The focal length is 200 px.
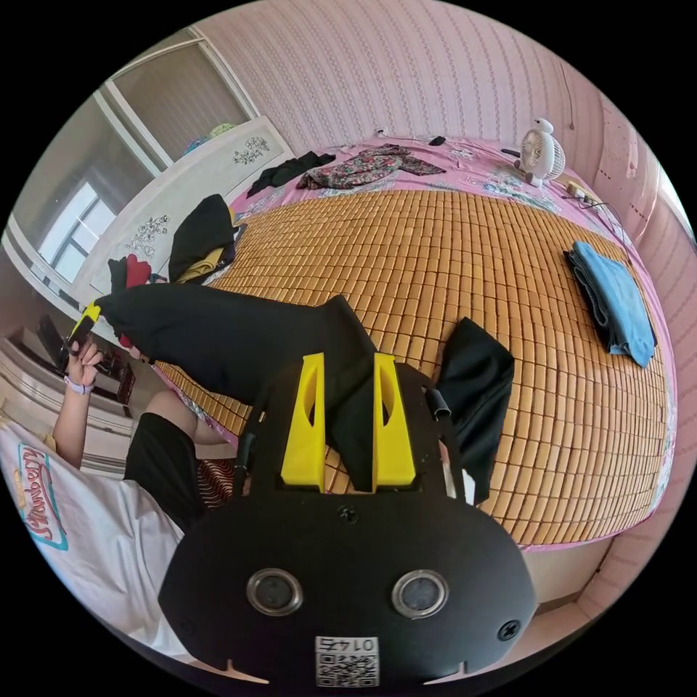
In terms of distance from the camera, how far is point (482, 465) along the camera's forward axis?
204 millimetres

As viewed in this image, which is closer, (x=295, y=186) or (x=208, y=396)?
(x=208, y=396)

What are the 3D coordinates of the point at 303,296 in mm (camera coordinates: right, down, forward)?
(-97, -122, 412)

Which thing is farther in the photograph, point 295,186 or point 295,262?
point 295,186

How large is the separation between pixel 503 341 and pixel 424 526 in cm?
31.1

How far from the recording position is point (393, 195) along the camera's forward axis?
48.7cm

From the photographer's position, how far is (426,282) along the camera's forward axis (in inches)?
13.29

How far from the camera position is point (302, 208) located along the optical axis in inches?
23.84

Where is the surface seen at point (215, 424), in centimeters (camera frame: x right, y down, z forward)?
(-29.3, 15.1, 37.4)

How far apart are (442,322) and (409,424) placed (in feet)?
0.880

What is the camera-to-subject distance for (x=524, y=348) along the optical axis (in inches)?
9.46

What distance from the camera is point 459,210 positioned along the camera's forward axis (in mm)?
396

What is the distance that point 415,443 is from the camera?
67mm

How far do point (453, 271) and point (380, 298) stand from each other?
5.80 inches

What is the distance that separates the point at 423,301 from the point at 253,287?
16.50 inches

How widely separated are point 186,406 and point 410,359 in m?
0.588

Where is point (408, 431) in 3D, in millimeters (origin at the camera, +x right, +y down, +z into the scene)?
(22, 29, 72)

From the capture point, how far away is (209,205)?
0.496 m

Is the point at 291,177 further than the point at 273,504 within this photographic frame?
Yes

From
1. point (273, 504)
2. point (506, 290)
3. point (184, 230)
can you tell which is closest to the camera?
point (273, 504)

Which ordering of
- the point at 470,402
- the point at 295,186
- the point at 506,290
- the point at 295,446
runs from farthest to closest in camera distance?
the point at 295,186 > the point at 506,290 > the point at 470,402 > the point at 295,446

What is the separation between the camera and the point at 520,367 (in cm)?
23.4

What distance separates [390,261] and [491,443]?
1.197ft
